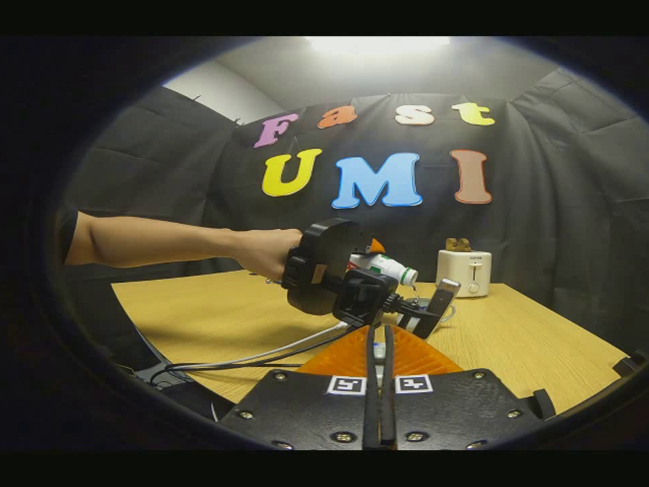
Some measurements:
Operator: Estimate depth: the spot at pixel <391, 223>. Round it.
Robot: approximately 0.74 m
Operator: camera to the toaster @ <465, 272> distance pls
Round it.
Robot: approximately 0.45 m
Operator: Which is at less depth: the spot at pixel <322, 113> or the spot at pixel <364, 367>?
Robot: the spot at pixel <364, 367>
Operator: From this vantage point, how far off is the spot at pixel <388, 200>? Round it.
Robot: approximately 0.75 m
